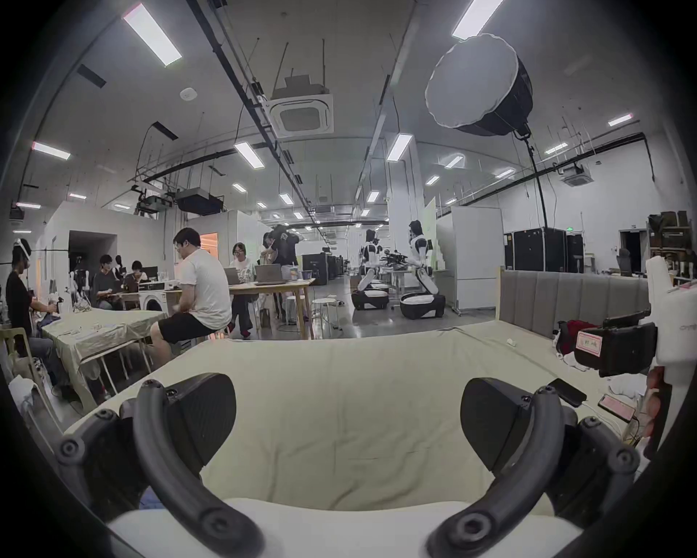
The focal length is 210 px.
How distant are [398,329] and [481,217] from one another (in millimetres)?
2311

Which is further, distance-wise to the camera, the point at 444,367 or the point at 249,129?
the point at 249,129

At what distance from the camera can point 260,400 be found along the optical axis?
22.51 inches

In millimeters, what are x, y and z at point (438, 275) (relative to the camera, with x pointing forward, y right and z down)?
(3800, 1746, -82)

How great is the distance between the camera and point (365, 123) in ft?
15.71

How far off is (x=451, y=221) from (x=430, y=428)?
333.8 centimetres

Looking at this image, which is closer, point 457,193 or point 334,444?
point 334,444

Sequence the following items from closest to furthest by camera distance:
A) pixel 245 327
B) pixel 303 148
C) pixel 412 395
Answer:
pixel 412 395 < pixel 245 327 < pixel 303 148

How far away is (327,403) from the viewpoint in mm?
576

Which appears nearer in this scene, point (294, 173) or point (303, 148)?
point (303, 148)

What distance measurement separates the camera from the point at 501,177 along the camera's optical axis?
6139mm

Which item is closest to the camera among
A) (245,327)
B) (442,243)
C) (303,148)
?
(245,327)

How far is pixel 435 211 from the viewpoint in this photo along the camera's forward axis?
3531 mm

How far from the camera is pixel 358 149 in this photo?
6.08m

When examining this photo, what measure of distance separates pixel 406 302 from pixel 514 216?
614.9cm

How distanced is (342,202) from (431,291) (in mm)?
6362

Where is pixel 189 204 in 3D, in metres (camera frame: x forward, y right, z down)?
(5.043, -5.112, -2.411)

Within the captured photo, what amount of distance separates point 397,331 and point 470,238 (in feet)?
6.31

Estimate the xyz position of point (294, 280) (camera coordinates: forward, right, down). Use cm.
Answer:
(230.6, -62.7, 0.6)

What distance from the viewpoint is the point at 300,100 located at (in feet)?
7.00

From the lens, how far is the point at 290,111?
7.666ft

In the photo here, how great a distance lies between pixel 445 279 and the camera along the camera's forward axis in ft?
11.49

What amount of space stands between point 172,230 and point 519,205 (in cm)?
1207.5
